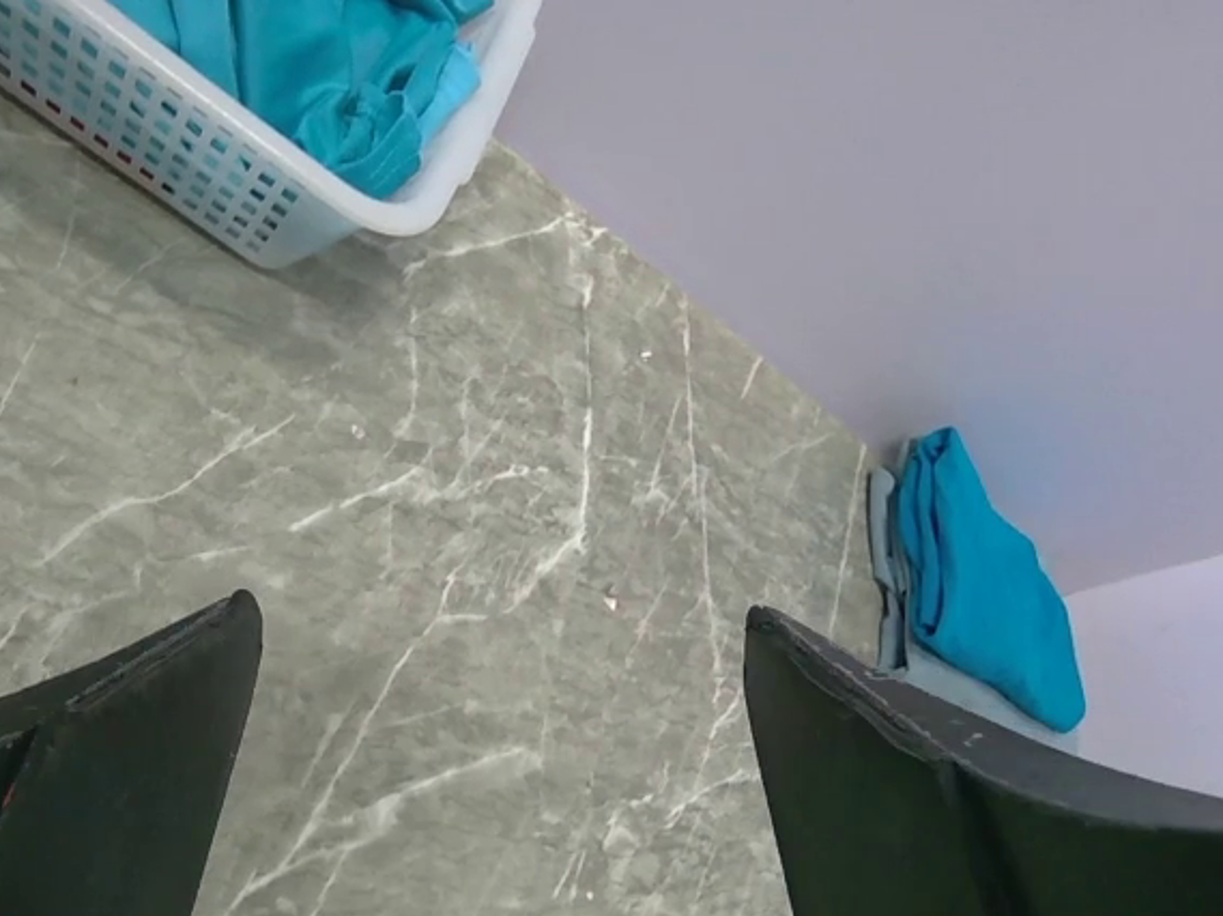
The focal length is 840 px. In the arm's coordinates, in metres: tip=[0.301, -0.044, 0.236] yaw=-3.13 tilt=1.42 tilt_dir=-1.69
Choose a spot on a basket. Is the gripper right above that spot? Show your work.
Basket: at (74, 59)
Where the gripper would land: (127, 790)
Error right in the image ≈ -0.096 m
Error up in the image ≈ 0.240 m
Image right, in the arm's axes = (cos(yaw), sin(yaw)) = (cos(-3.13), sin(-3.13)) = (-1.000, -0.012)
Image up, in the arm's axes = (-sin(yaw), cos(yaw)) = (0.012, -1.000)
Move = error right * image right + error up * image up = -0.096 * (-1.000, -0.012) + 0.240 * (0.012, -1.000) = (0.099, -0.239) m
New position = tip + move = (0.301, -0.044) + (0.099, -0.239) = (0.400, -0.283) m
Distance to move = sqrt(0.099^2 + (-0.239)^2) = 0.259 m
Lined up (within 0.02 m)? 0.259 >= 0.02, so no
